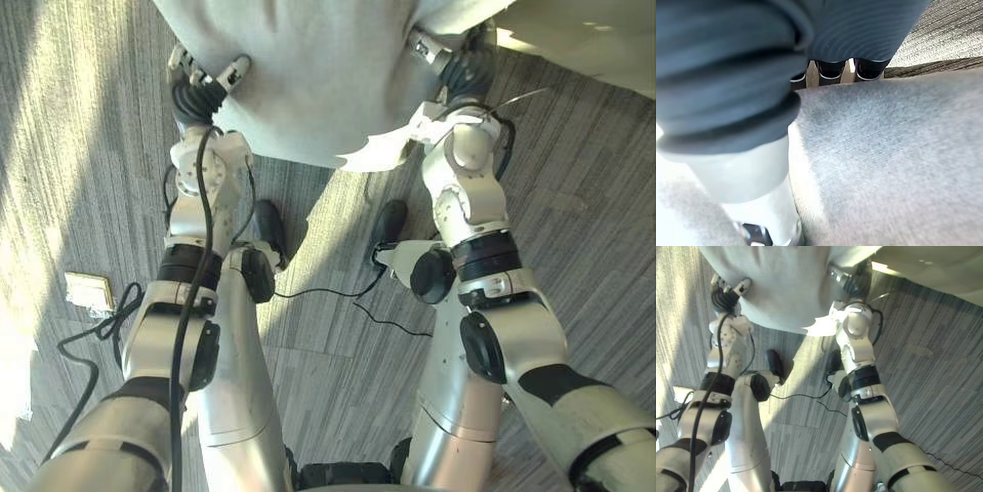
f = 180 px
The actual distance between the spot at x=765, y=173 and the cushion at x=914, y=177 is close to 7.1 cm.
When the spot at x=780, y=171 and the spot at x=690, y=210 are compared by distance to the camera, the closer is the spot at x=780, y=171.
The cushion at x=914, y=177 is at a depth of 8.9 cm.
